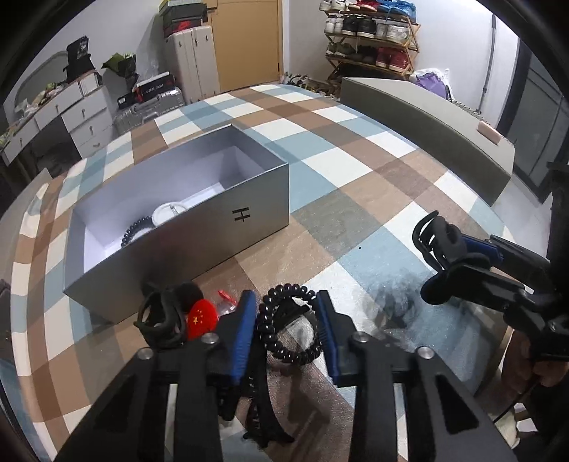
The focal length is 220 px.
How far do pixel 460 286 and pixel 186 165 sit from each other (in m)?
0.23

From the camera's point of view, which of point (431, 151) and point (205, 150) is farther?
point (431, 151)

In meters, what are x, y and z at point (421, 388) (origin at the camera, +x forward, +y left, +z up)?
(0.048, -0.044, -0.047)

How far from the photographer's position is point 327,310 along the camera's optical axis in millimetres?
97

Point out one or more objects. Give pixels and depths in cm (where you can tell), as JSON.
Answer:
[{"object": "grey open box", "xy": [199, 227], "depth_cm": 13.2}, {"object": "black spiral hair tie", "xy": [282, 324]}]

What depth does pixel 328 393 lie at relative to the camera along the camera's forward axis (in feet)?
0.37

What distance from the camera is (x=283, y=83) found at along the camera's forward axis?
162.0 centimetres

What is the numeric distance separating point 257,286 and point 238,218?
5.2cm

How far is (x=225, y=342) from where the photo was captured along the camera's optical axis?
7.6 centimetres

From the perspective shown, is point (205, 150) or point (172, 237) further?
point (205, 150)

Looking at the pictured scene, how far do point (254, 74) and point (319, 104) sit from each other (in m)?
2.05

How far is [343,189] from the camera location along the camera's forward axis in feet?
0.72

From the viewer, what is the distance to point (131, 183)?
6.34 inches

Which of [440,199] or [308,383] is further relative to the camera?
[440,199]

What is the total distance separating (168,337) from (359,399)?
0.10m

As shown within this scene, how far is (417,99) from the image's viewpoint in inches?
13.50

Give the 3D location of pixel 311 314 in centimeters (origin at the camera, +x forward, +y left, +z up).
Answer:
(14.7, -1.8, -5.0)

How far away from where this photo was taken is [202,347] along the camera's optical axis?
2.70 inches
